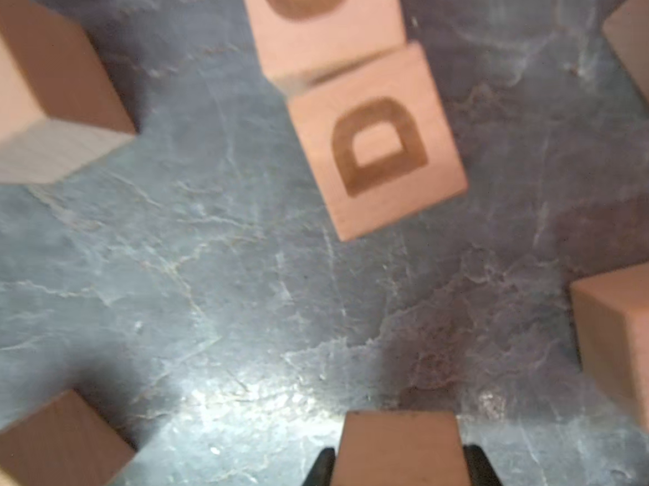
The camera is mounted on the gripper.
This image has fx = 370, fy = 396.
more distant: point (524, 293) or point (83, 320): Point (83, 320).
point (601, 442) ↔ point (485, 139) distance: 98 millimeters.
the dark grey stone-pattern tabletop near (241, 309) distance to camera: 120 millimeters.
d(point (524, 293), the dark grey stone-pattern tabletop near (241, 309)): 86 millimeters.
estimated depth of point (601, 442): 103 millimeters.
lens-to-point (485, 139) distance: 100 millimeters.
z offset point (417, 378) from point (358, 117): 35 millimeters.
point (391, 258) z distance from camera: 109 millimeters.
